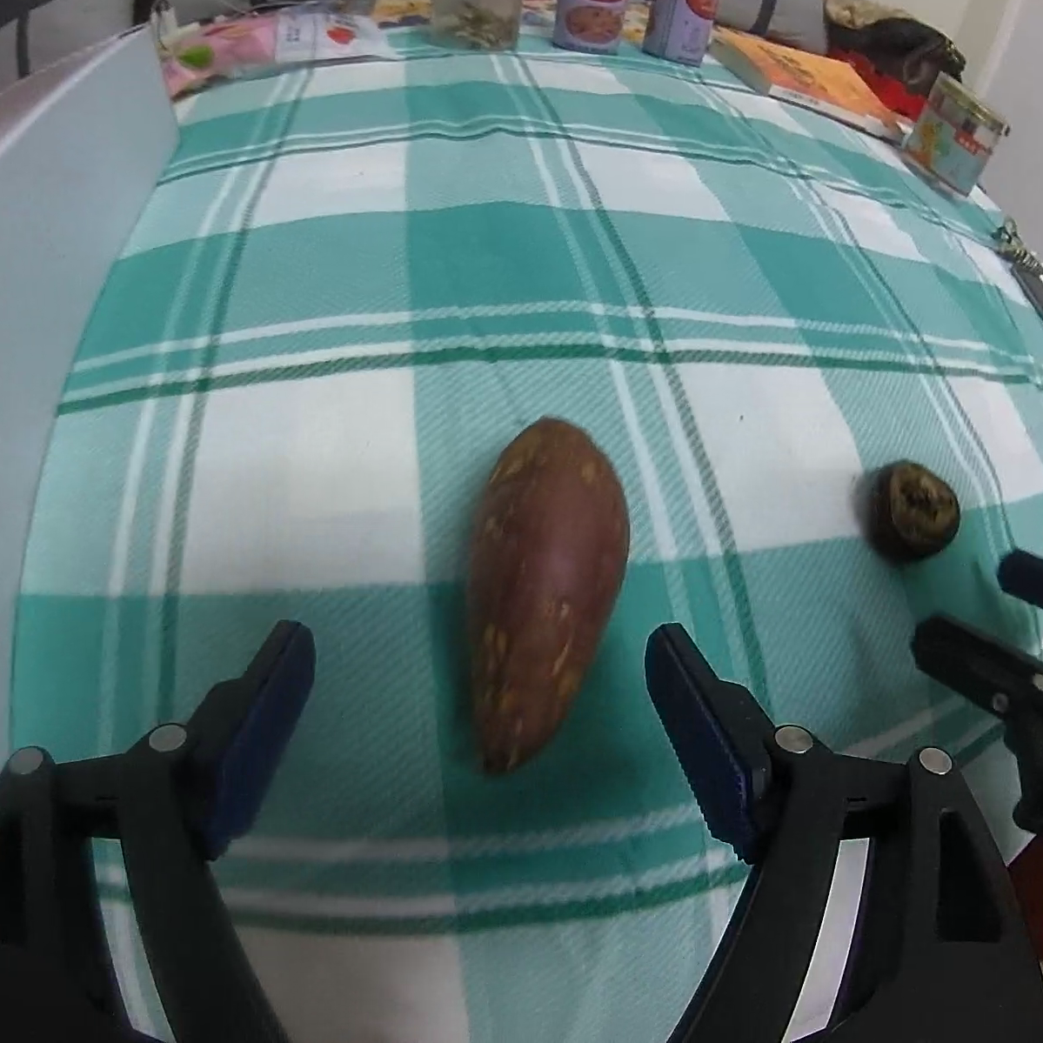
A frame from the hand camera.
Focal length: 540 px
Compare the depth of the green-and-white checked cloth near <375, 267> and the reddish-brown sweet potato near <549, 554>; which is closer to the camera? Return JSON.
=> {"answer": "reddish-brown sweet potato"}
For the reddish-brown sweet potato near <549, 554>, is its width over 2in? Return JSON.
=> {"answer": false}
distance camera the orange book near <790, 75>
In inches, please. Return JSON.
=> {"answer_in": 14}
